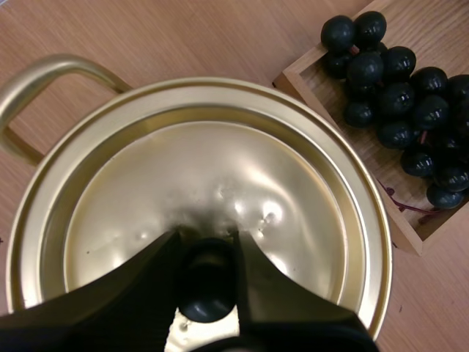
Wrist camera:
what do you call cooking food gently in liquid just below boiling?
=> simmering
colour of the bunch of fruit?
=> very dark, almost black
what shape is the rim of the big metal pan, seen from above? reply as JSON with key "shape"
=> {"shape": "round"}
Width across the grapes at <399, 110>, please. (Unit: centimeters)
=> Approximately 1.9 centimeters.
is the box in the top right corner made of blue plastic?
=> No, it looks like light brown wood.
